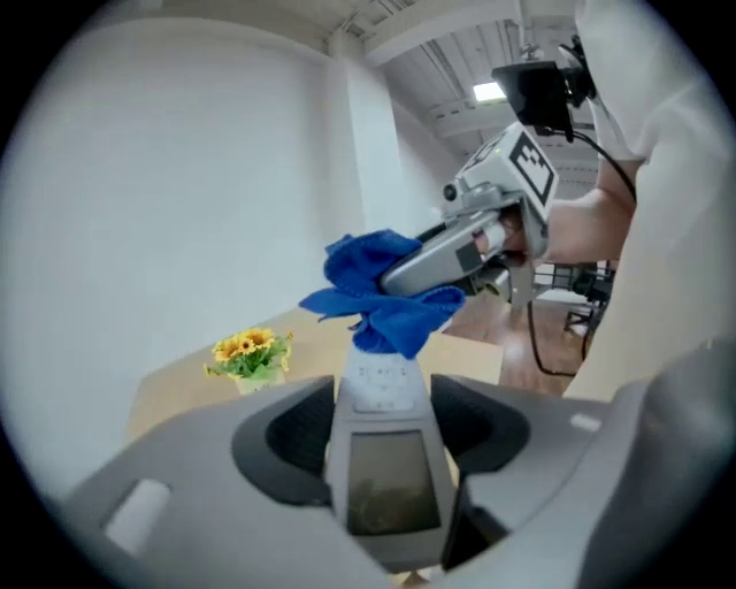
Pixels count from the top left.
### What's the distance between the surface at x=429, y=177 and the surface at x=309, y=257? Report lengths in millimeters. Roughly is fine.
2070 mm.

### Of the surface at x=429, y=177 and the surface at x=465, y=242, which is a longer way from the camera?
The surface at x=429, y=177.

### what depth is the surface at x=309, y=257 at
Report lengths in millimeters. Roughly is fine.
978 mm.

